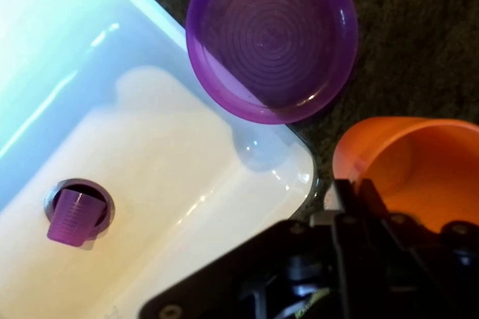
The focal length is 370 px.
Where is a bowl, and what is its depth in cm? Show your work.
Location: (273, 47)
Endpoints: (188, 53), (357, 53)
Apparent size = 357 − 188 = 169 px
True size ≈ 18.5 cm
Distance = focal length × true size ÷ apparent size = 370 × 18.5 ÷ 169 = 40.5 cm
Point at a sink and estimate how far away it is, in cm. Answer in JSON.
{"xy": [158, 144], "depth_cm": 65.0}
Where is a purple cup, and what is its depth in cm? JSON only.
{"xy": [76, 218], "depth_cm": 65.2}
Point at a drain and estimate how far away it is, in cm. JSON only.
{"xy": [93, 190], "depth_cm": 65.8}
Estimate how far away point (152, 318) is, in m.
0.083
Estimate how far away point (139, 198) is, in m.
0.675
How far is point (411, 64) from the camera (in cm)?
46.3
